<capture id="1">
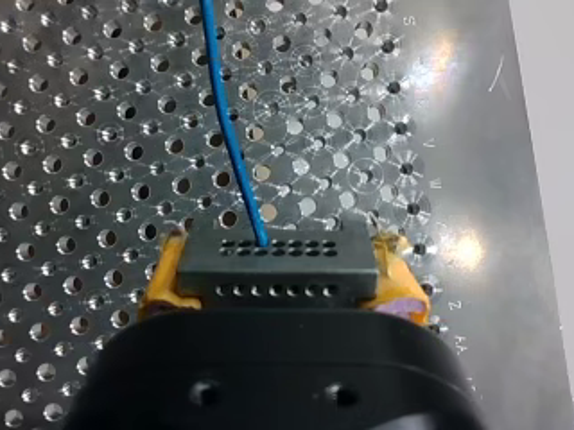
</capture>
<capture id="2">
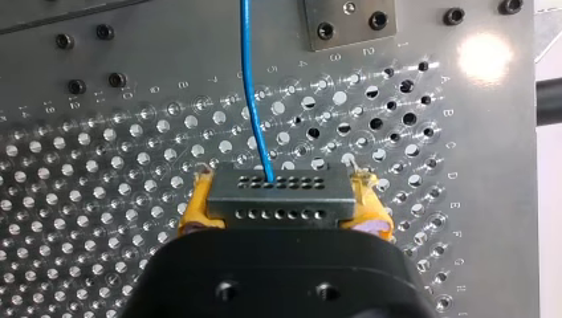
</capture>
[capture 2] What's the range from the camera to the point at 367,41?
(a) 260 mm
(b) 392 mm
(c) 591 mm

(a)

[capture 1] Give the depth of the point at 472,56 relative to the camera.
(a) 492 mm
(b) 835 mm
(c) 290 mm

(c)

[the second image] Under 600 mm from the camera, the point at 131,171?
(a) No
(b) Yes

(b)

